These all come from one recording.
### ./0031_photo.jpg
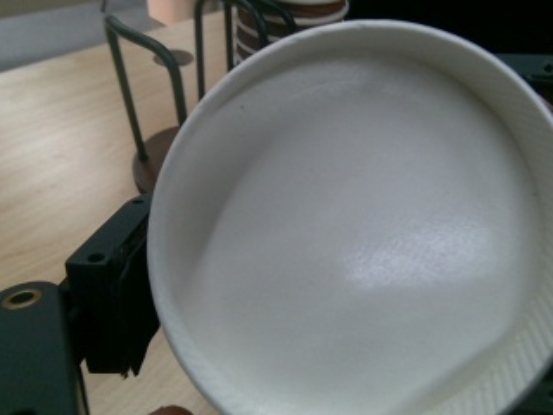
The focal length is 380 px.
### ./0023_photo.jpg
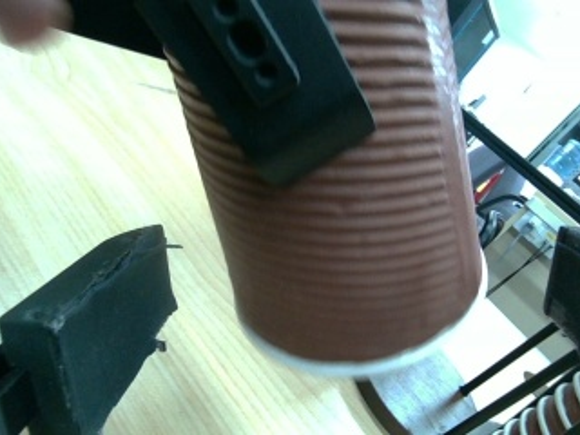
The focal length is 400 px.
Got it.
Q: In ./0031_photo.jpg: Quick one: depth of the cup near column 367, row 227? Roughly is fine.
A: 81mm.
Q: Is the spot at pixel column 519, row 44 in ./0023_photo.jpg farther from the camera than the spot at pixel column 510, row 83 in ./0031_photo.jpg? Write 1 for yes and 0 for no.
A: 1
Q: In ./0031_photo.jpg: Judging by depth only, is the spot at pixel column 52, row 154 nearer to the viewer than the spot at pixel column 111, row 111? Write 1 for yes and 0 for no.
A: 1
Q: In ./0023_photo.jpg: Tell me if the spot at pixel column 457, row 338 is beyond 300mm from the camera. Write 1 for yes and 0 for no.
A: 1
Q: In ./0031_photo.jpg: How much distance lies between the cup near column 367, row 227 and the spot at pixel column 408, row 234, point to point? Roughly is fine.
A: 9mm.
